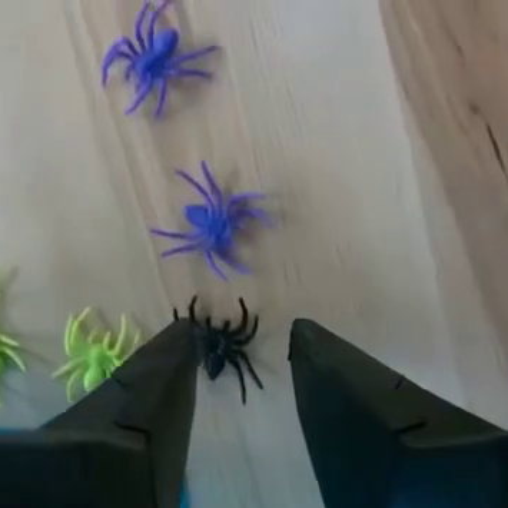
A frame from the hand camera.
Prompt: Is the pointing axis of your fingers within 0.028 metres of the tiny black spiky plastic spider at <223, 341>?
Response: Yes.

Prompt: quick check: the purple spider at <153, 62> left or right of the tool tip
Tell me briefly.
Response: Left!

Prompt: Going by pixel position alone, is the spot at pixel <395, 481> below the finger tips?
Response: Yes.

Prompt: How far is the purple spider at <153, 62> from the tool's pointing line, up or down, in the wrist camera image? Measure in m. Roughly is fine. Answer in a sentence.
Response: It's 0.06 metres up.

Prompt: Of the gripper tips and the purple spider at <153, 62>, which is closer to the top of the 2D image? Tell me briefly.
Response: The purple spider at <153, 62> is closer to the top edge than the gripper tips.

